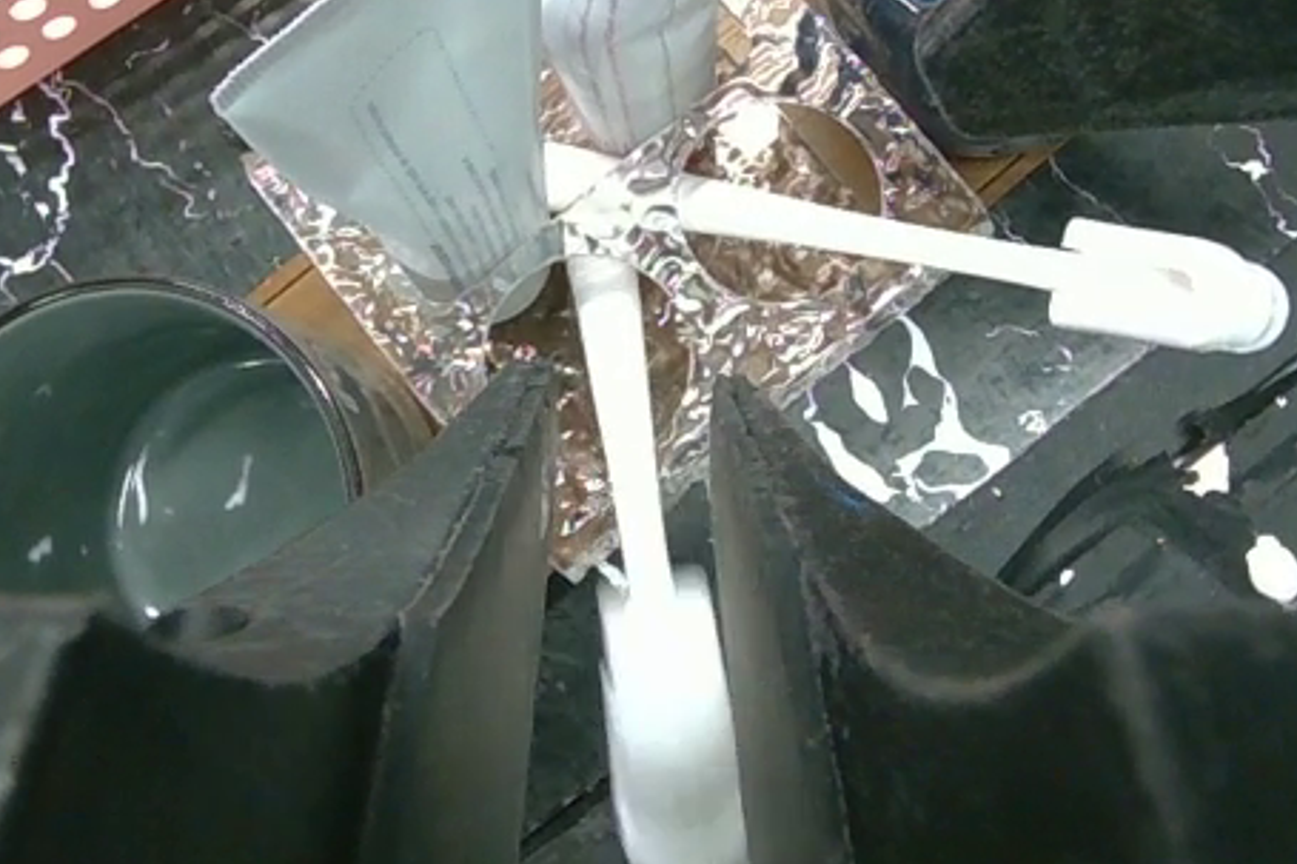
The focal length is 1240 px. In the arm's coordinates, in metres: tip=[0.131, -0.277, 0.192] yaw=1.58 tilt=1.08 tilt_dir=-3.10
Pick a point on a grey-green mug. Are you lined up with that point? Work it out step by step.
Grey-green mug: at (135, 434)
Where the gripper would land if lowered straight down: (646, 430)
Error right in the picture: about -0.120 m
Error up in the picture: about 0.003 m
Picture right, in the arm's axes = (cos(yaw), sin(yaw)) = (cos(1.58), sin(1.58)) = (-0.009, 1.000)
Picture up, in the arm's axes = (-sin(yaw), cos(yaw)) = (-1.000, -0.009)
Move = error right * picture right + error up * picture up = -0.120 * (-0.009, 1.000) + 0.003 * (-1.000, -0.009) = (-0.002, -0.120) m
Target = tip + move = (0.131, -0.277) + (-0.002, -0.120) = (0.129, -0.397) m
Length of the move = sqrt((-0.002)^2 + (-0.120)^2) = 0.120 m
Lined up (within 0.02 m)? 0.120 >= 0.02, so no
